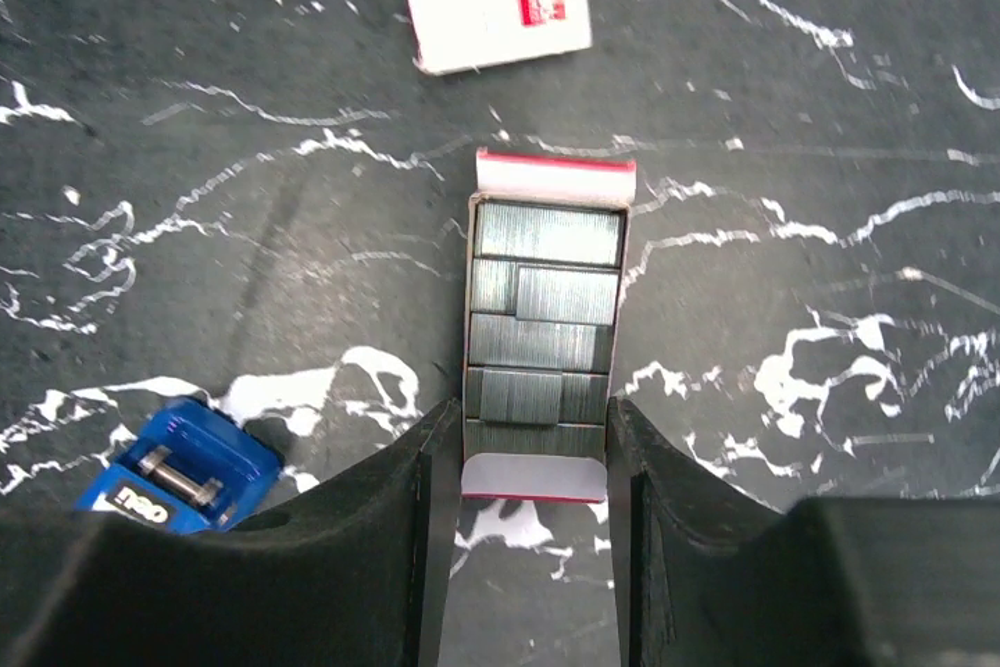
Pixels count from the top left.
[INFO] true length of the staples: 2.8 centimetres
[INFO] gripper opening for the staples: 1.0 centimetres
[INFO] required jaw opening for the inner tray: 3.5 centimetres
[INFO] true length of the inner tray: 8.1 centimetres
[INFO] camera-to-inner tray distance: 14.7 centimetres
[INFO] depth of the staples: 14.0 centimetres
